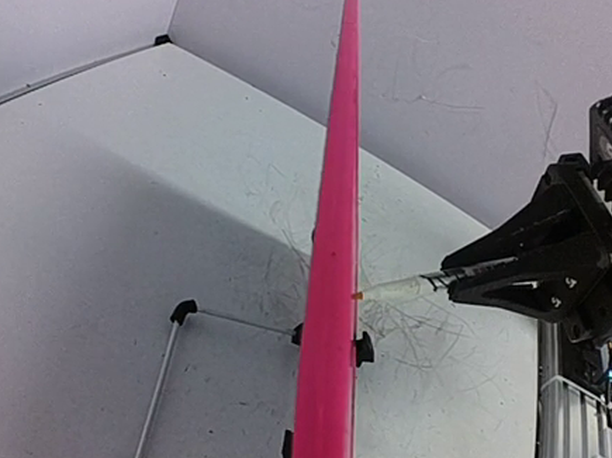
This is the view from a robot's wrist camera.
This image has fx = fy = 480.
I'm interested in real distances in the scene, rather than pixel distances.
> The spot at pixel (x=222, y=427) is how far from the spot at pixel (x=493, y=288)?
approximately 0.215 metres
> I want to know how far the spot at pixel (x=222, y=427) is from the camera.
approximately 0.324 metres
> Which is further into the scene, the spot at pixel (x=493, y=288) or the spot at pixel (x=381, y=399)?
the spot at pixel (x=381, y=399)
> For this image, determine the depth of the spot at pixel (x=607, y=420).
approximately 0.469 metres
